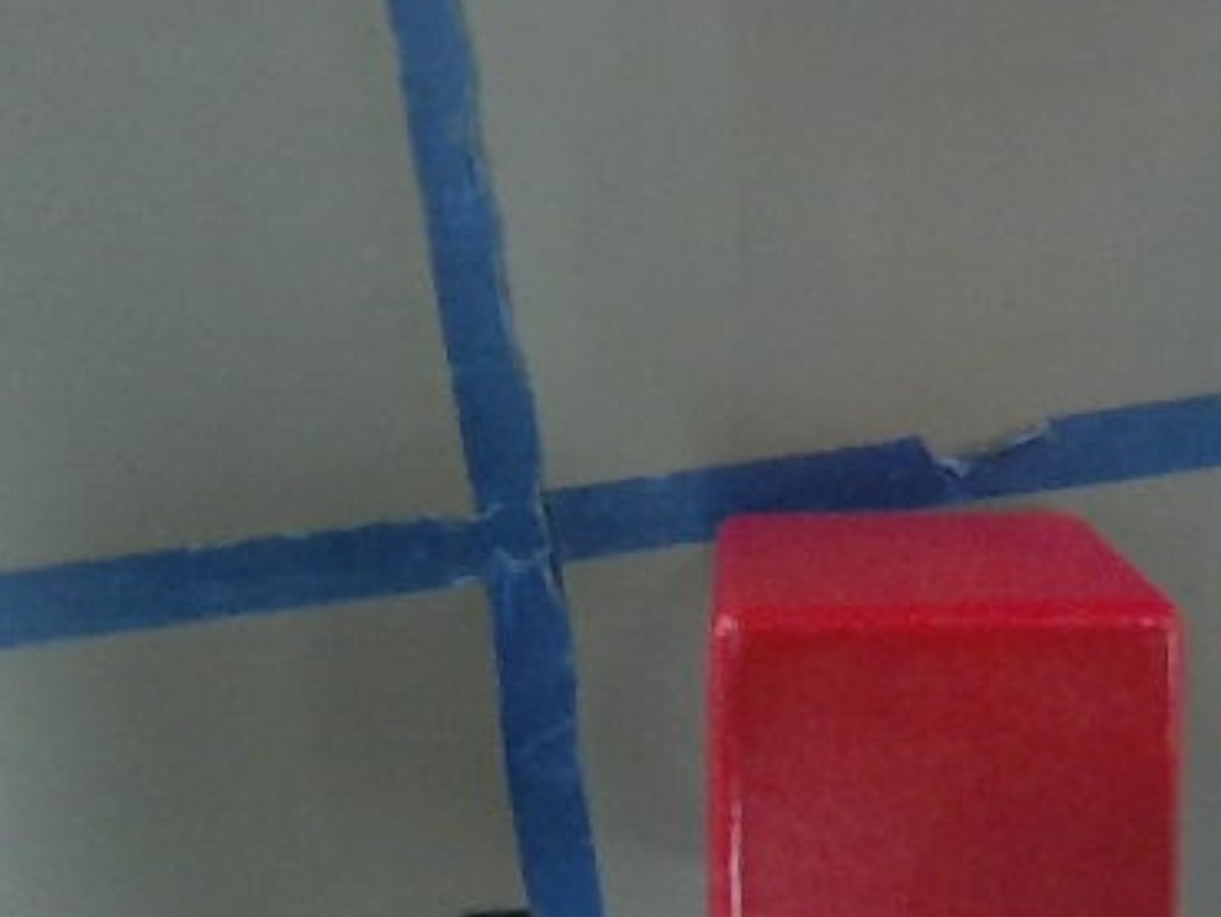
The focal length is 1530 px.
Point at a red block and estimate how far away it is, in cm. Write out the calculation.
Position in the image: (944, 690)
Edges: (713, 786), (1176, 786)
Apparent size = 1176 - 713 = 463 px
True size ≈ 4.7 cm
Distance = focal length · true size / apparent size = 1530 · 4.7 / 463 = 15.5 cm
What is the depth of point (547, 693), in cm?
20.1
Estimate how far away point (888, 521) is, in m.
0.196
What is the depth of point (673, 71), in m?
0.192
